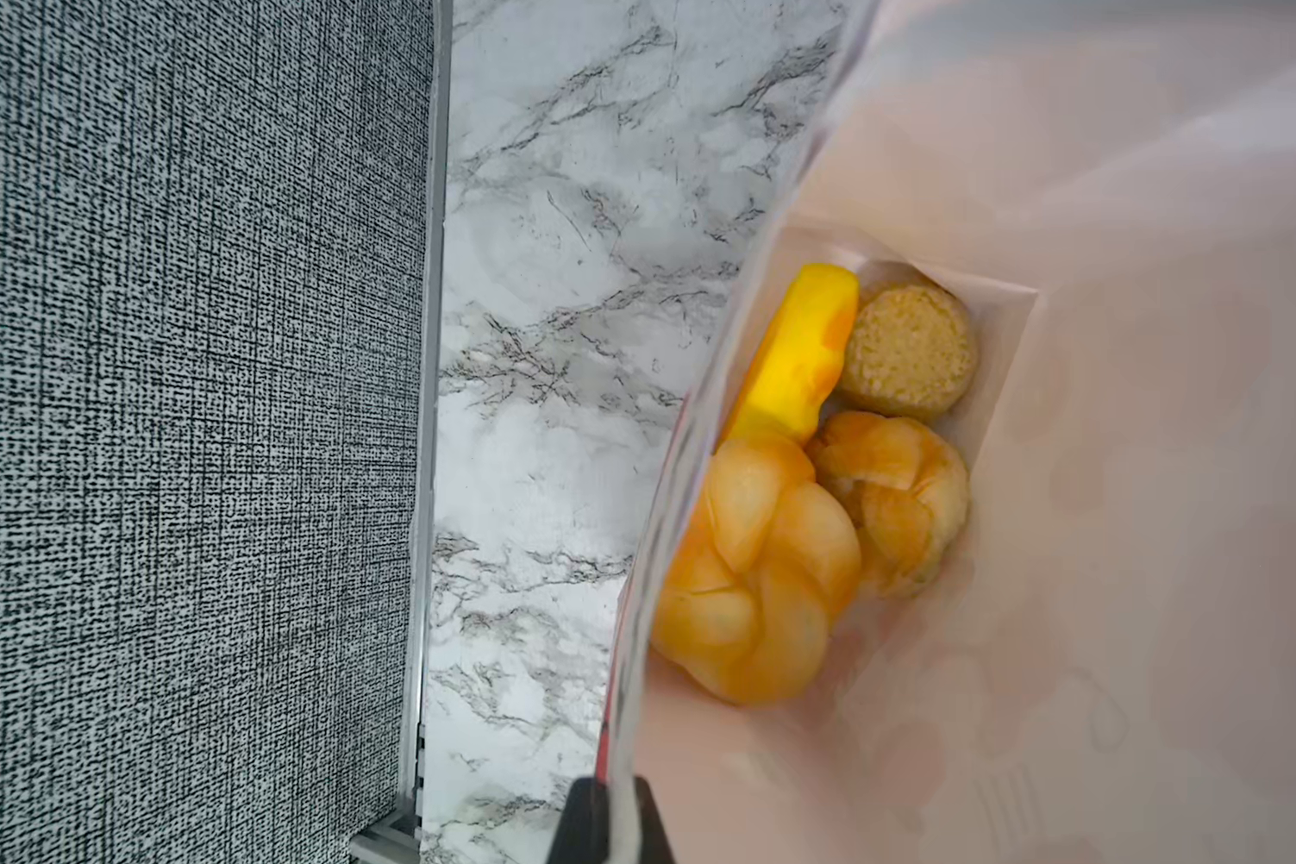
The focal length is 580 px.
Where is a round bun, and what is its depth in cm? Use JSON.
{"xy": [908, 353], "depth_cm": 20.7}
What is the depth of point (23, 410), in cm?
26.7
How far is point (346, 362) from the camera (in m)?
0.422
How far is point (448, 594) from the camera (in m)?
0.406
